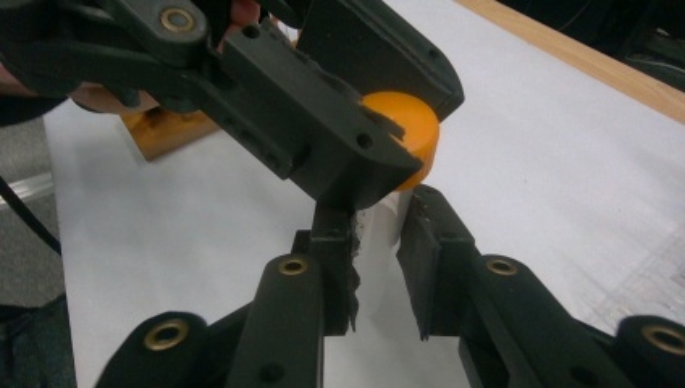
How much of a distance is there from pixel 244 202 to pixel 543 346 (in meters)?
0.235

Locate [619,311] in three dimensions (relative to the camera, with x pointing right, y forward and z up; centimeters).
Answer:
(16.8, 21.1, -7.2)

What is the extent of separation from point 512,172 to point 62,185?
35.6 centimetres

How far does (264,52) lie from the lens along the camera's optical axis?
0.204 feet

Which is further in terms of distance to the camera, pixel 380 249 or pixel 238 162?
pixel 238 162

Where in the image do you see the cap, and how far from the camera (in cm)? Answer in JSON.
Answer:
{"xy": [416, 134], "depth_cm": 7.5}

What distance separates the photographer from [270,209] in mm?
258

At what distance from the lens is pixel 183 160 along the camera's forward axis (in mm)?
288

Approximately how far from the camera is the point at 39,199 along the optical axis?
42.00 inches

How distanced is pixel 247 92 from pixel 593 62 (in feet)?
1.670

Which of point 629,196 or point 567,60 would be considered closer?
point 629,196

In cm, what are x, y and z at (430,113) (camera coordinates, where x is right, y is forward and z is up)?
(2.0, 7.9, 1.8)

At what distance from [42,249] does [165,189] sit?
99.1cm

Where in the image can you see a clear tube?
(377, 243)

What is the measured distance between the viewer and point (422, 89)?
79mm

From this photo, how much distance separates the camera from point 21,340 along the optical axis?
0.279m

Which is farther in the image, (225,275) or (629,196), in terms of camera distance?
(629,196)

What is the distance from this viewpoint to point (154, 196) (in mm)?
264

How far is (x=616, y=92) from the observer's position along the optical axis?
1.163ft
